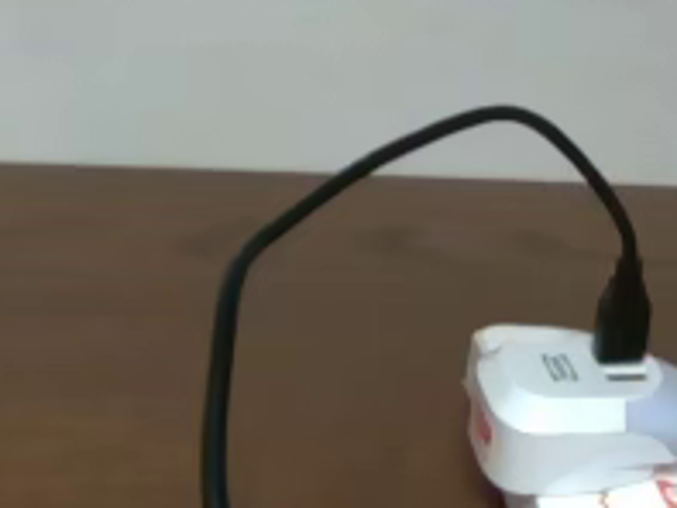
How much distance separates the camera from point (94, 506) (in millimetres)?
370

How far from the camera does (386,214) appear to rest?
23.27 inches

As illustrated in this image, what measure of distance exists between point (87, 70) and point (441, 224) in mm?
200

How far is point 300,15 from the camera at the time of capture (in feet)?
1.94

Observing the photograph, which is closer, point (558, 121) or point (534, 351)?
point (534, 351)

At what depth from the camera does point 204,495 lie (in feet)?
1.23

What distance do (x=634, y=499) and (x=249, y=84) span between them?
339mm

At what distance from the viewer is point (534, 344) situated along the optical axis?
14.35 inches

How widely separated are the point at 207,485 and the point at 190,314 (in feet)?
0.40

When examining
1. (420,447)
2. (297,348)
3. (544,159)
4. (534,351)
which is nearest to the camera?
(534,351)

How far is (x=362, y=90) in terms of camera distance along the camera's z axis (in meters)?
0.61

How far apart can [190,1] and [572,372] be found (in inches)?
12.68

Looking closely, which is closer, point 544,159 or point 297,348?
point 297,348

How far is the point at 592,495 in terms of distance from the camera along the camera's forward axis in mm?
348

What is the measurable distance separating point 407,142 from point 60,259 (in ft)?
0.66

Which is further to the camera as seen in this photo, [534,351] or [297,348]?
[297,348]

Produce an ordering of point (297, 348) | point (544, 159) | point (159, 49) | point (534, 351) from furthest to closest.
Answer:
point (544, 159), point (159, 49), point (297, 348), point (534, 351)

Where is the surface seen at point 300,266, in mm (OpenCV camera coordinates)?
(-17, 6, 536)

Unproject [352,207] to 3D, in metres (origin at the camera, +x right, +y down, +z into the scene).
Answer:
(0.008, -0.024, 0.597)

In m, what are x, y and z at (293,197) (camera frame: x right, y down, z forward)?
(-0.023, -0.029, 0.603)

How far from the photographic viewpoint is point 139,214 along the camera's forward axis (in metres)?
0.57

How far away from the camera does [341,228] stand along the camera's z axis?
0.57m

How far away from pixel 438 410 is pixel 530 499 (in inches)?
3.46
